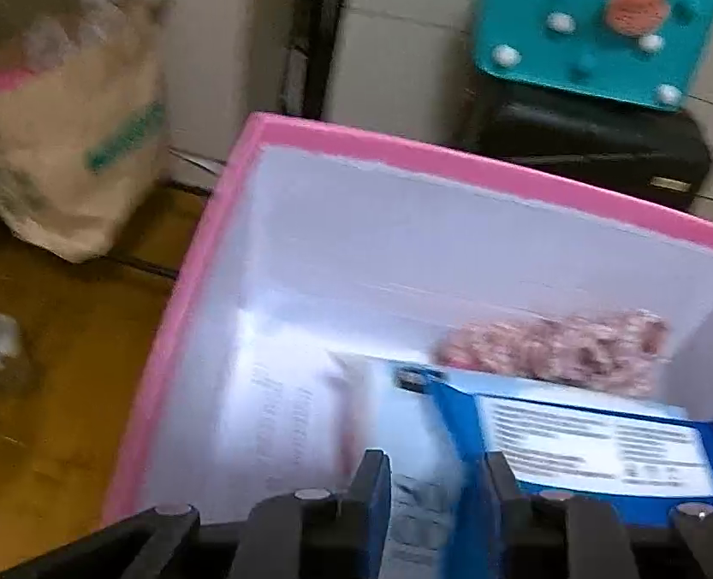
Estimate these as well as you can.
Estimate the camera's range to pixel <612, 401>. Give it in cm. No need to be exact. 22 centimeters, roughly.
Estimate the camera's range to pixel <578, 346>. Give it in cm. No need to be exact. 23 centimeters, roughly.
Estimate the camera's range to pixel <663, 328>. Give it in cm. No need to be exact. 23 centimeters, roughly.
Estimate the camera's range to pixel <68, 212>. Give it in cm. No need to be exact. 91 centimeters, roughly.
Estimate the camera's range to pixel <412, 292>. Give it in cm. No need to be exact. 26 centimeters, roughly.
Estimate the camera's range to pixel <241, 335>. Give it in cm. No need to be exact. 28 centimeters, roughly.
